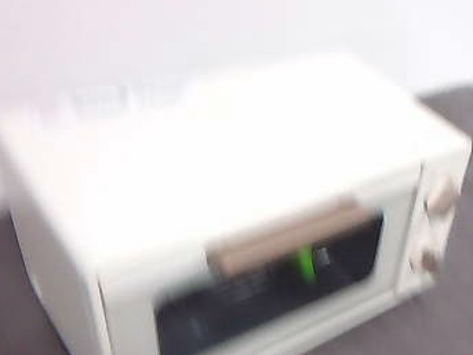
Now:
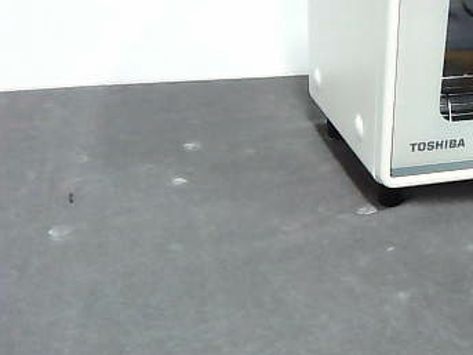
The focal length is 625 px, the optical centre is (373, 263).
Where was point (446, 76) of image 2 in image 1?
[160, 345]
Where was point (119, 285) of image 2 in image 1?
out of view
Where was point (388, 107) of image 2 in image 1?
out of view
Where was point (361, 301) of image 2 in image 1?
out of view
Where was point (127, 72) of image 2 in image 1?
out of view
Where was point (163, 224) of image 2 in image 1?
out of view
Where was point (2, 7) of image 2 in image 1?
out of view
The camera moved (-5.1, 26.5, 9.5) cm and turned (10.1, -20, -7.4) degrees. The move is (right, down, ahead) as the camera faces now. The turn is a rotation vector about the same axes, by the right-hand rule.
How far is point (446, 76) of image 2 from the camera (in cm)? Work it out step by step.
Same point in image 1: (160, 345)
Lens distortion: small
Without the rotation = (160, 345) rotated by (-10.1, 20, 7.4) degrees = (367, 439)
Disparity in y = 439 - 76 = 363 px
Pixels from centre = 439 - 263 = 176 px
Depth = (focal length × move down - pixels from centre × move ahead) / disparity = (625 × 26.5 - 176 × 9.5) / 363 = (16562.5 - 1672) / 363 = 14890.5 / 363 = 41.0 cm
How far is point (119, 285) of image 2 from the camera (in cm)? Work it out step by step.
Same point in image 1: out of view, so can't triangulate
Depth ≈ 37.5 cm
